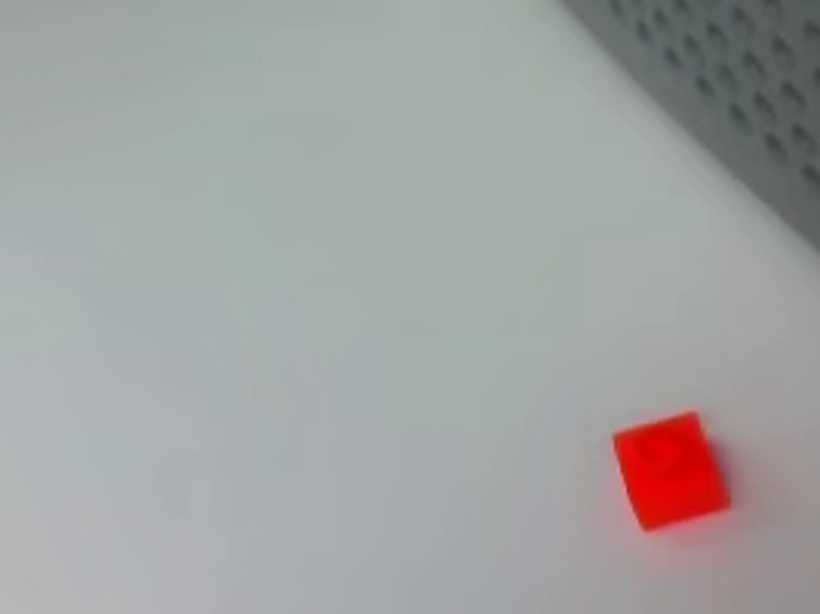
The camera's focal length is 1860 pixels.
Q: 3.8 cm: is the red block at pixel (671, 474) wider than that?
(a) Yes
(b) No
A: b
